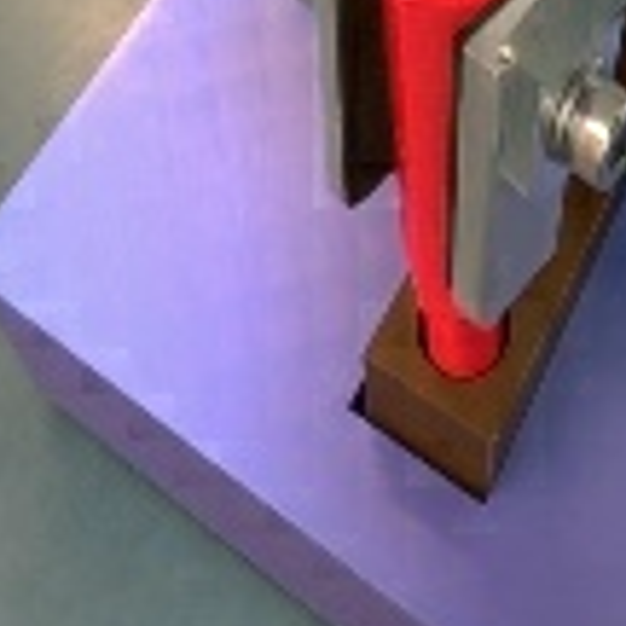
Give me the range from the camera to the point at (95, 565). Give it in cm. The camera is 25.0 cm from the point at (95, 565).
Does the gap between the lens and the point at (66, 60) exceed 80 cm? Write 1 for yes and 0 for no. 0
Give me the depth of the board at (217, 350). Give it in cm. Maybe 20.8 cm.
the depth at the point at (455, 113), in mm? Looks like 129 mm.
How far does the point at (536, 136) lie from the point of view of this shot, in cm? 11.5 cm from the camera.
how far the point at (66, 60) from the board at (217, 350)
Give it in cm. Around 15.2 cm, point to point.
